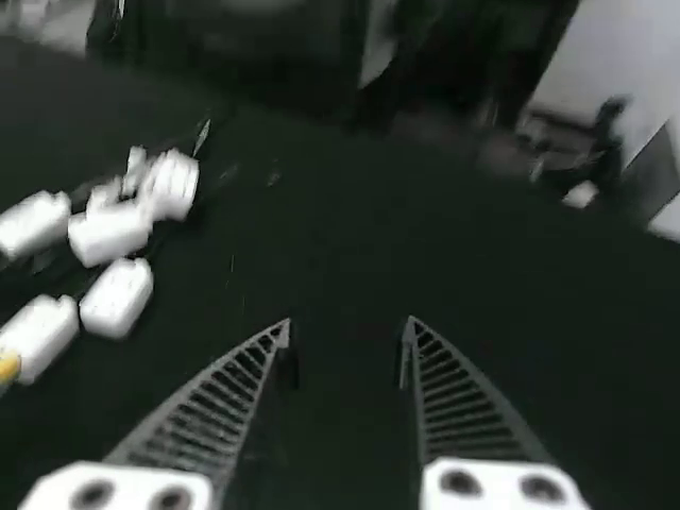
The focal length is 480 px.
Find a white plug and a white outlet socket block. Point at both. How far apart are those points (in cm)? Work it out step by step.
White plug: pixel (112, 305), depth: about 31.5 cm
White outlet socket block: pixel (44, 328), depth: about 30.5 cm
Gap in the image plane: about 4.1 cm
Depth gap = 31.5 - 30.5 = 1.0 cm
Total distance = sqrt(gap in the image plane^2 + depth gap^2) = sqrt(4.1^2 + 1.0^2) = 4.2 cm
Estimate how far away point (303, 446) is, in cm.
29.2
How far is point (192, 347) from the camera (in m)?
0.32
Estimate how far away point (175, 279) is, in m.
0.35
